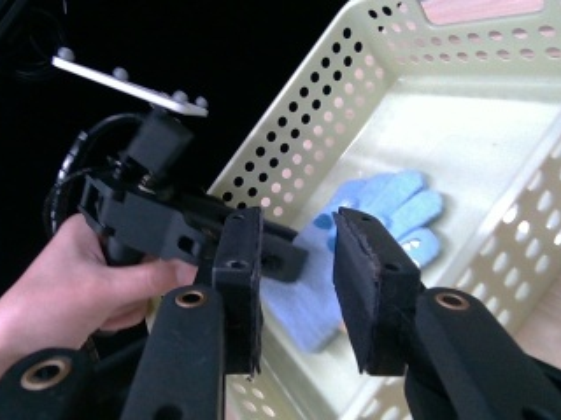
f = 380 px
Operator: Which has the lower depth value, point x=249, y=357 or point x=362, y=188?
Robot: point x=249, y=357
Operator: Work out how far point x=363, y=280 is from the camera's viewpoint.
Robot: 8.2 centimetres
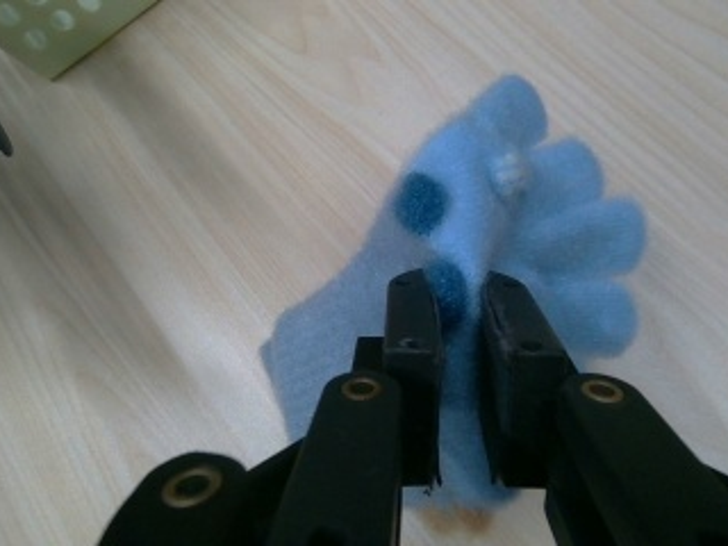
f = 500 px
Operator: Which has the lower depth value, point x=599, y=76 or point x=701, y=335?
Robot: point x=701, y=335
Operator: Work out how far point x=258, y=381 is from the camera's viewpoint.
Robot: 20.1 centimetres
